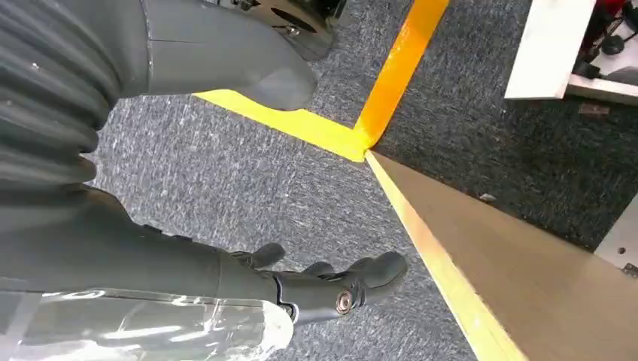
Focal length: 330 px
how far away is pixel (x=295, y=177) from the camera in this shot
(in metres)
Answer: 0.705 m
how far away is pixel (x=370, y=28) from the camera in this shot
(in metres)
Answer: 0.625 m
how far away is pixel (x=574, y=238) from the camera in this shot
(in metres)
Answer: 0.693 m
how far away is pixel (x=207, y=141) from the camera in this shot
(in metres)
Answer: 0.699 m
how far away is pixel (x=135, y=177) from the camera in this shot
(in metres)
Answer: 0.727 m
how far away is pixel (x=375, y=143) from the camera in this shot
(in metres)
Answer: 0.676 m
